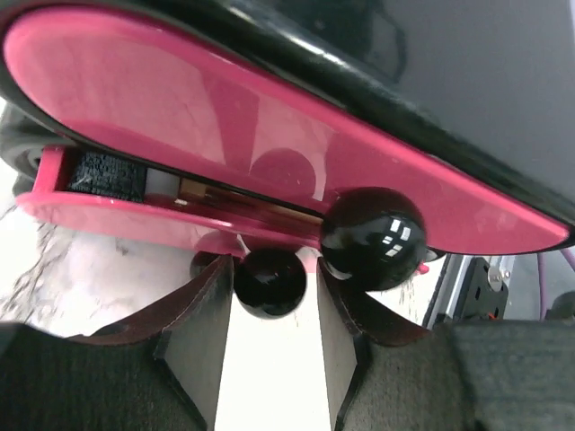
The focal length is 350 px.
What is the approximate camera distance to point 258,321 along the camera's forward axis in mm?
244

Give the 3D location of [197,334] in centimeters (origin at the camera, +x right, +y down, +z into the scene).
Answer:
(-2.5, 3.0, 9.3)

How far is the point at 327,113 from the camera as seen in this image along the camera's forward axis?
77 mm

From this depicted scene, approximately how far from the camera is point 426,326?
1.125 feet

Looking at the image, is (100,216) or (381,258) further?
(100,216)

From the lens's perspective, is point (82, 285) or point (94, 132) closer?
point (94, 132)

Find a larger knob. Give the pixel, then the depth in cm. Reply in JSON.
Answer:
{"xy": [373, 238], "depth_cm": 9.6}

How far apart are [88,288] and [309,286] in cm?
15.0

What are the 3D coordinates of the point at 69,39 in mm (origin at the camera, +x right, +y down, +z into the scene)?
(-40, -33, 63)

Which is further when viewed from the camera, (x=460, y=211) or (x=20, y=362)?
(x=460, y=211)

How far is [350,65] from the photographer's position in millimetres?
70

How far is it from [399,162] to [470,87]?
0.028 metres

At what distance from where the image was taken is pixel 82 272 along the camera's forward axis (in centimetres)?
19.1

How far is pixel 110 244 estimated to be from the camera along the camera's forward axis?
0.201 metres

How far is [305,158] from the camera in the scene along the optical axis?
92 mm

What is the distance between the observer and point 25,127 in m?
0.101
